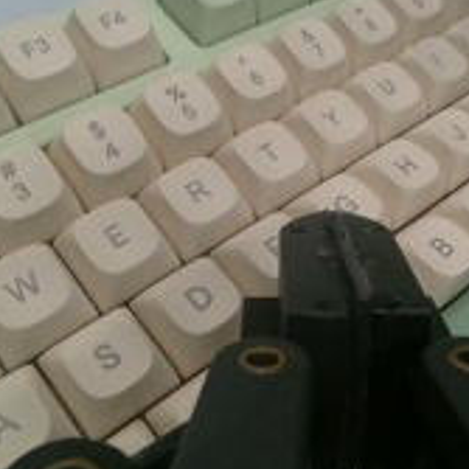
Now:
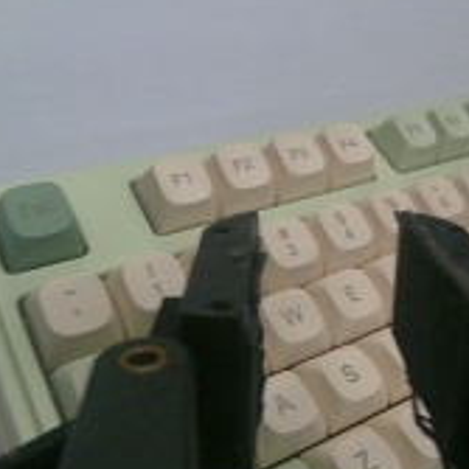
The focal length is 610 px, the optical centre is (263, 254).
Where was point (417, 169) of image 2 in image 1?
[230, 37]
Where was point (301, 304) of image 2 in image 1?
[37, 269]
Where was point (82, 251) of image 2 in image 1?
out of view
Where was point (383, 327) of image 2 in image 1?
[171, 272]
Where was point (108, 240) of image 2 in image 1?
out of view
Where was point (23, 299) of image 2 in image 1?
out of view
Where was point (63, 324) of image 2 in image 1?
out of view
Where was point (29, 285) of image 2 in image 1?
out of view
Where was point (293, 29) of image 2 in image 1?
out of view
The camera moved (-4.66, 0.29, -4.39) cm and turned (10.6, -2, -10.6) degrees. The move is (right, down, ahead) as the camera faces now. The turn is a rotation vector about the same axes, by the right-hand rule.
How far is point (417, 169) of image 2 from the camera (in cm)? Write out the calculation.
Match in image 1: (230, 37)
Lens distortion: small
With the camera's turn undone = (230, 37) rotated by (-10.6, 2, 10.6) degrees = (281, 157)
Parallax in x = 281 - 417 = -136 px
Pixels from centre = 281 - 263 = 18 px
Depth = (focal length · move right - pixels from centre · move ahead) / parallax = (610 · (-4.66) - 18 · (-4.39)) / (-136) = (-2842.6 - (-79.02)) / (-136) = -2763.58 / (-136) = 20.3 cm
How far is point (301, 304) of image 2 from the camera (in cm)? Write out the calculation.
Match in image 1: (37, 269)
Lens distortion: small
With the camera's turn undone = (37, 269) rotated by (-10.6, 2, 10.6) degrees = (48, 342)
Parallax in x = 48 - 301 = -253 px
Pixels from centre = 48 - 263 = -215 px
Depth = (focal length · move right - pixels from centre · move ahead) / parallax = (610 · (-4.66) - (-215) · (-4.39)) / (-253) = (-2842.6 - 943.85) / (-253) = -3786.45 / (-253) = 15.0 cm
